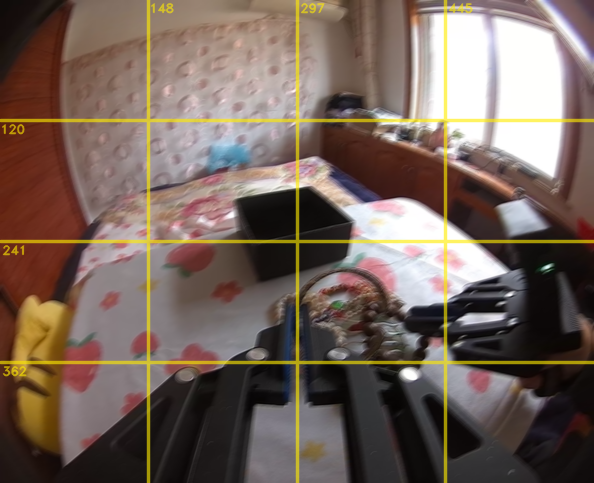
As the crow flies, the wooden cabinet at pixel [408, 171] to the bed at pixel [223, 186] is one hundred twenty-one centimetres.
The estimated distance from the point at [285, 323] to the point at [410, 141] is one hundred ninety-two centimetres.
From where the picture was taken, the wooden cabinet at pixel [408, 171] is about one hundred thirty-seven centimetres away.
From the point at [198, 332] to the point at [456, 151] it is one hundred sixty-six centimetres.
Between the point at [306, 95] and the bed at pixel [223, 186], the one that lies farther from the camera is the point at [306, 95].
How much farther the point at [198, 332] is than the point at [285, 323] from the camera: eleven centimetres.
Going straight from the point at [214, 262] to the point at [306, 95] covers two hundred fourteen centimetres.
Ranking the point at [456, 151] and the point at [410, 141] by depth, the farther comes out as the point at [410, 141].
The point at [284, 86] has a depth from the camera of one hundred sixty-seven centimetres.
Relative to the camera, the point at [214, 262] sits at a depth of thirty centimetres.
